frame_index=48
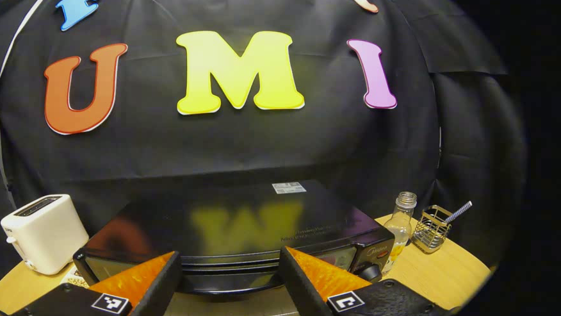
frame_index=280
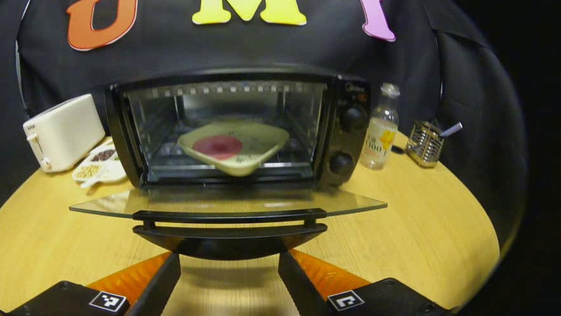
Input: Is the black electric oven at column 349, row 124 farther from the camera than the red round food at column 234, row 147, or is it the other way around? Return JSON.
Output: {"value": "red round food"}
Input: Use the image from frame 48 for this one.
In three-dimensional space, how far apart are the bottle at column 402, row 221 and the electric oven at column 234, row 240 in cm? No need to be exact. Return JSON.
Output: {"value_cm": 26}
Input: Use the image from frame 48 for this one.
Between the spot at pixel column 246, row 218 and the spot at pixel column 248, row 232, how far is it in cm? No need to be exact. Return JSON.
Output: {"value_cm": 3}
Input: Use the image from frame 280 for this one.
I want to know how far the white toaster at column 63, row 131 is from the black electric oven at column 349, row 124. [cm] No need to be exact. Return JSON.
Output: {"value_cm": 51}
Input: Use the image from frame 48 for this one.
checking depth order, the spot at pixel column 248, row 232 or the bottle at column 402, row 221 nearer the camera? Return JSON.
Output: {"value": "spot at pixel column 248, row 232"}
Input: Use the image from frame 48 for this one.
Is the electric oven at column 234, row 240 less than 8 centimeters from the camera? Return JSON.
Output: {"value": false}
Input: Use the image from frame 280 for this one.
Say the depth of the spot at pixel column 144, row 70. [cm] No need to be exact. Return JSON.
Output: {"value_cm": 43}
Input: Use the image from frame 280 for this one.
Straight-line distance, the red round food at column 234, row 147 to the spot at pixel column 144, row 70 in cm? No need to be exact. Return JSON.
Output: {"value_cm": 43}
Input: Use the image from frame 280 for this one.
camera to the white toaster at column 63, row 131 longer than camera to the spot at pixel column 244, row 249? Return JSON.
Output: {"value": true}
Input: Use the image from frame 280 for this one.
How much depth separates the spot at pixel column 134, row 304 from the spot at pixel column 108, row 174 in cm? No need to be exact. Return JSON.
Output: {"value_cm": 21}
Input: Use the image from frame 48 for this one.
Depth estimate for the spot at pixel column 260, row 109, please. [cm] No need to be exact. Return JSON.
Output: {"value_cm": 50}
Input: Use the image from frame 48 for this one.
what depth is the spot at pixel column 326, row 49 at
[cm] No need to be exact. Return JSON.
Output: {"value_cm": 57}
